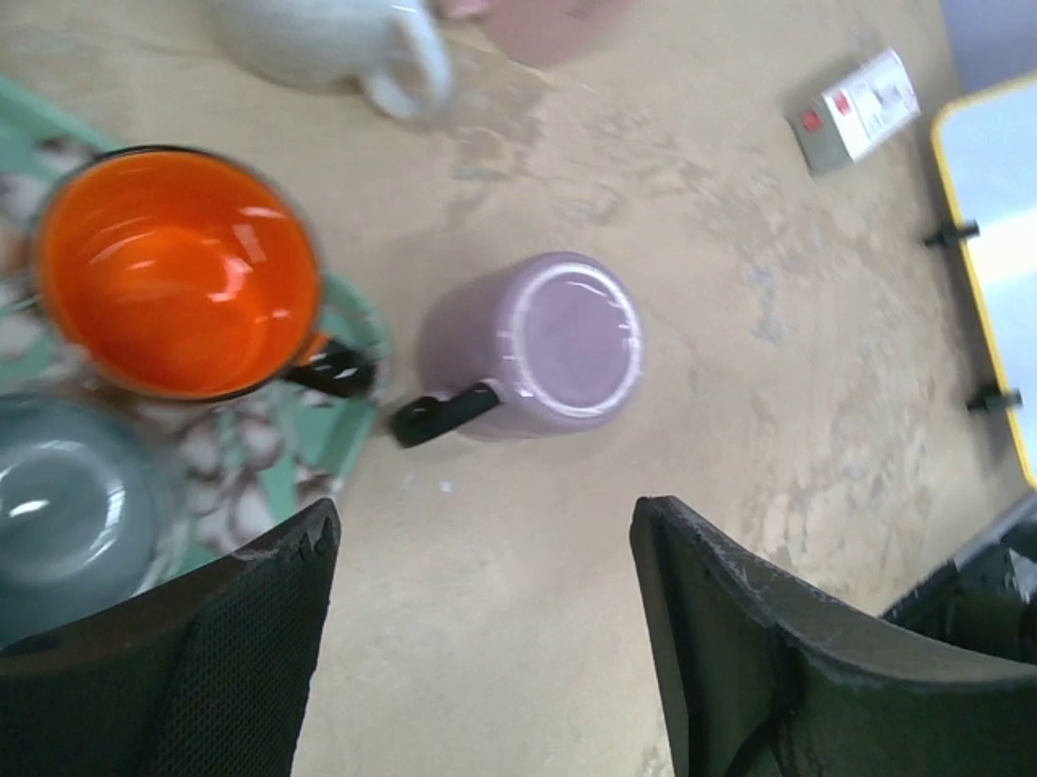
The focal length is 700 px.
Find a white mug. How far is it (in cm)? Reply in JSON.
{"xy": [313, 44], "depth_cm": 29.5}
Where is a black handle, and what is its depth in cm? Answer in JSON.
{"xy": [428, 416], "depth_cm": 31.1}
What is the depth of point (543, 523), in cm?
39.7
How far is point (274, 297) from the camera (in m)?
0.28
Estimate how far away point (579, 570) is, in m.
0.41
